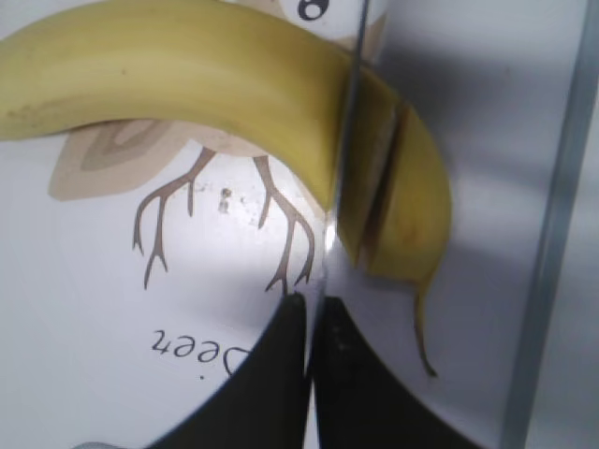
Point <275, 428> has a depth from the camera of 7 cm.
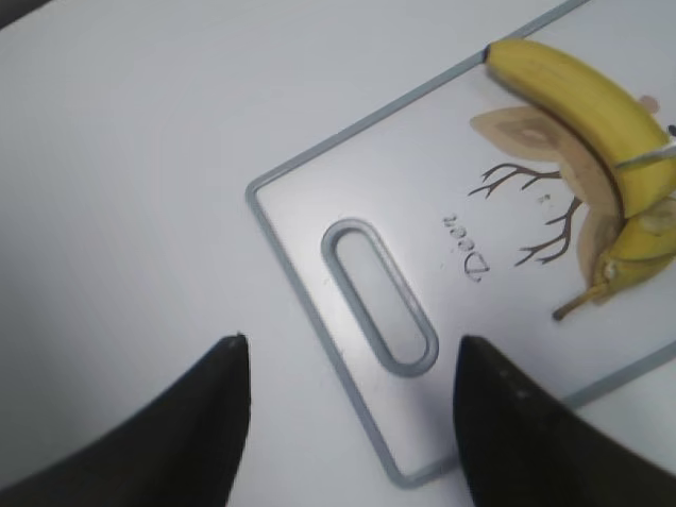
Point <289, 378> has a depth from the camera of 34 cm.
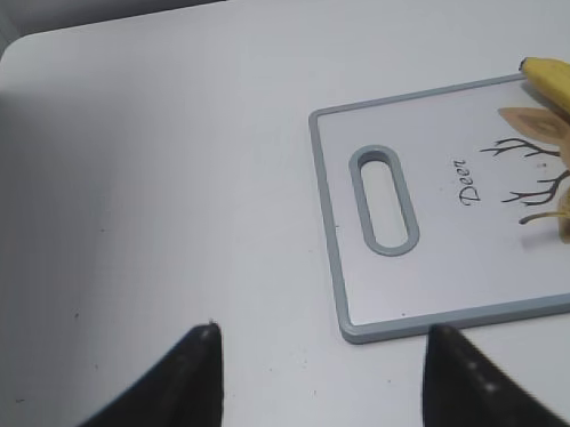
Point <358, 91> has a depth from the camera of 51 cm.
